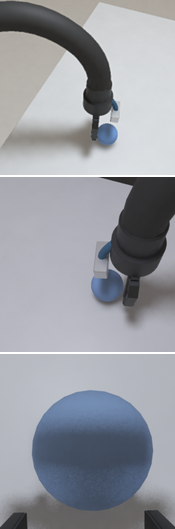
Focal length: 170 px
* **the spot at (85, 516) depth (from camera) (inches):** 5.4
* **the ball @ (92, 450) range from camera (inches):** 2.6
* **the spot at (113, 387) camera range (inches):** 5.1
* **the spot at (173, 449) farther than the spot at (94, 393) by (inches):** 2.2
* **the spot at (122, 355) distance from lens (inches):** 5.1
